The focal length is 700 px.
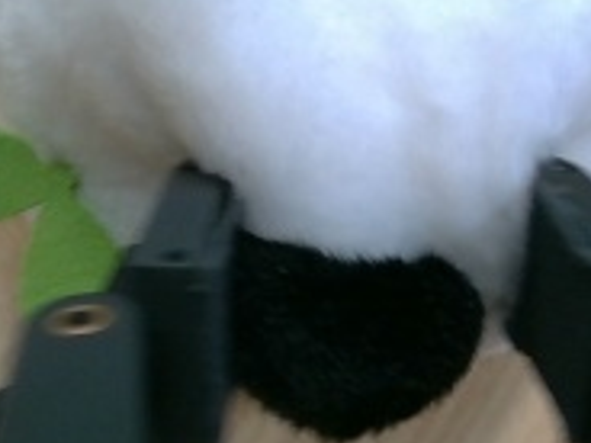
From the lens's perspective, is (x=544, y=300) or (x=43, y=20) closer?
(x=544, y=300)

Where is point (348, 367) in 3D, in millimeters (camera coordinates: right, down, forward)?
(8, 21, 102)

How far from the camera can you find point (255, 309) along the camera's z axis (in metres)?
0.093

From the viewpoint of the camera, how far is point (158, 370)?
7.9cm

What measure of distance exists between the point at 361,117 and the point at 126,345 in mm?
44

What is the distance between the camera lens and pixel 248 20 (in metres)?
0.090

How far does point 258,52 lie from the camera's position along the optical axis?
3.58 inches

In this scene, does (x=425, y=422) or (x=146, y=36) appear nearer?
(x=146, y=36)

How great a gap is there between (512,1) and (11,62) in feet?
0.286

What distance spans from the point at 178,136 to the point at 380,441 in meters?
0.093

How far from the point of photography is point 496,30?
93 millimetres

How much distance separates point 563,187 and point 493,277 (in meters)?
0.015

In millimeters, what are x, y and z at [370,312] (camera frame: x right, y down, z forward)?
(11, 13, 102)

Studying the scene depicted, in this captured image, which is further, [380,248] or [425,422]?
[425,422]

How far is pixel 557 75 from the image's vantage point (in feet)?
0.279

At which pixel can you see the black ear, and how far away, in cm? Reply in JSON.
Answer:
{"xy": [351, 332], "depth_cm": 10.2}

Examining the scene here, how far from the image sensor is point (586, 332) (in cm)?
7.7

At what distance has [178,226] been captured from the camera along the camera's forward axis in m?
0.082
